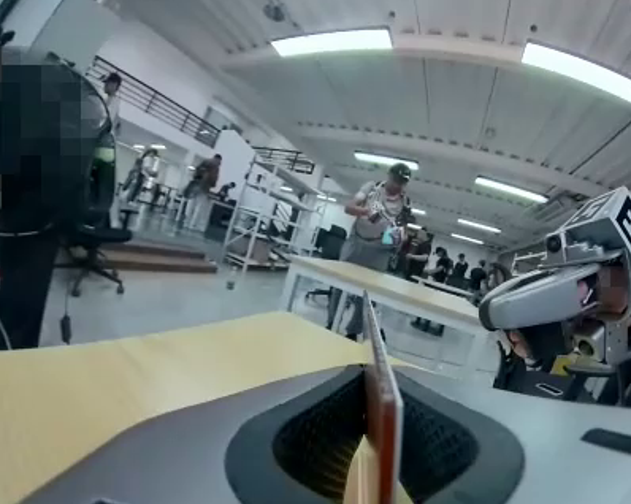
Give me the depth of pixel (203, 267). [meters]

3.086

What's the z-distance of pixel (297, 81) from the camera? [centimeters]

297.4

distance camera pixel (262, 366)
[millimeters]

252

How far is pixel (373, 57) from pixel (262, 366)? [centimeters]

290.1

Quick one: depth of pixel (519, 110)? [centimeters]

178.6

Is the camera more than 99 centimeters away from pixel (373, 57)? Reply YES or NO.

YES

